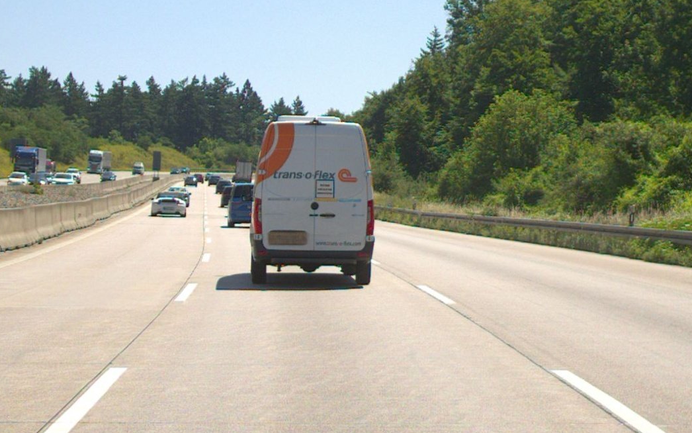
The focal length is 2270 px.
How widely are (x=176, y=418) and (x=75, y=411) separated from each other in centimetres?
83

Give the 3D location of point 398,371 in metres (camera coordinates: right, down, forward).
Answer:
(0.45, 1.32, 19.45)

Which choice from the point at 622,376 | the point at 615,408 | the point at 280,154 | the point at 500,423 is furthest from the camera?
the point at 280,154

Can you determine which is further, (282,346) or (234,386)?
(282,346)

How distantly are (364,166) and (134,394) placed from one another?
18.0 meters

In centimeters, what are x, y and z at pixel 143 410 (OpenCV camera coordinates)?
(-140, 133, 1571)

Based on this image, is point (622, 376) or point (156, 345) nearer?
point (622, 376)

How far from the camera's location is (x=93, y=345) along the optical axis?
22.1m

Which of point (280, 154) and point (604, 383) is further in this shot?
point (280, 154)

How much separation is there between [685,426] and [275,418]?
2748 mm

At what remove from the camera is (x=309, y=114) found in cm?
3834

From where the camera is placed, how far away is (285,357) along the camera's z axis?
20540 millimetres

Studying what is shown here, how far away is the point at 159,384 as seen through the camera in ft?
58.3

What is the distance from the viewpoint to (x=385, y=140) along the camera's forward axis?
34642mm

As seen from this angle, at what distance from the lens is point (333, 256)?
34505 millimetres

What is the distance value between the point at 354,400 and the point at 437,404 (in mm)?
639

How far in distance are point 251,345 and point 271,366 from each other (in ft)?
9.29

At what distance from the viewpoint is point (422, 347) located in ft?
73.0

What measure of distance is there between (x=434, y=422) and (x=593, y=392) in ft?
8.82

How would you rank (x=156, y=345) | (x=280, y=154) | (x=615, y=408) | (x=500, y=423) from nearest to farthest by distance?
(x=500, y=423)
(x=615, y=408)
(x=156, y=345)
(x=280, y=154)

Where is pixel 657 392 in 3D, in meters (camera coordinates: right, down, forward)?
(2.41, 1.35, 17.51)

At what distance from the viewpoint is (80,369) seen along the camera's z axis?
63.6 feet

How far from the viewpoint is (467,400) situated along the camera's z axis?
54.7 feet
